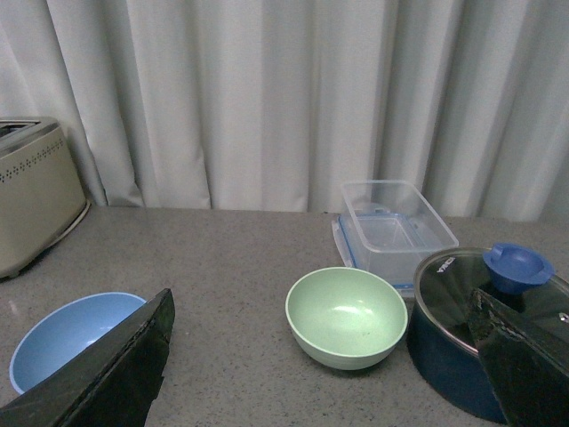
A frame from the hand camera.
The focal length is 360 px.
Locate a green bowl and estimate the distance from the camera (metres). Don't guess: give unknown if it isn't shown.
(x=347, y=317), 0.438 meters
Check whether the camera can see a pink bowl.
no
